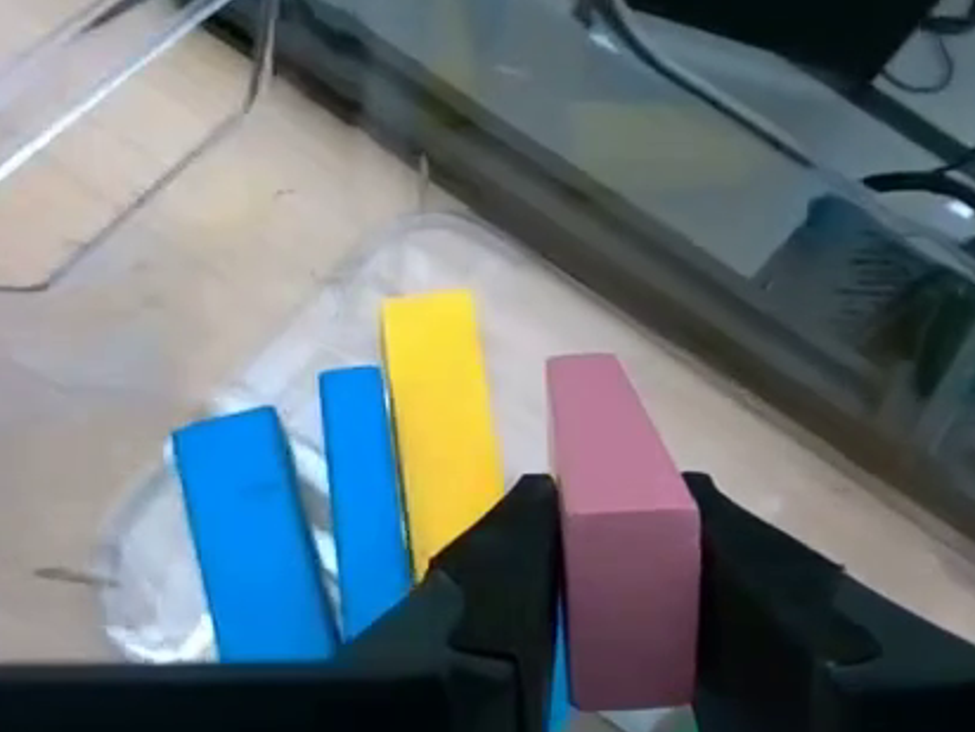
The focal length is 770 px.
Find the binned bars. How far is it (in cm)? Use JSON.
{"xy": [353, 512], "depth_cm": 17.0}
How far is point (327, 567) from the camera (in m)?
0.177
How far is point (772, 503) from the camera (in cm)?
21.8
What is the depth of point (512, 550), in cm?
7.9
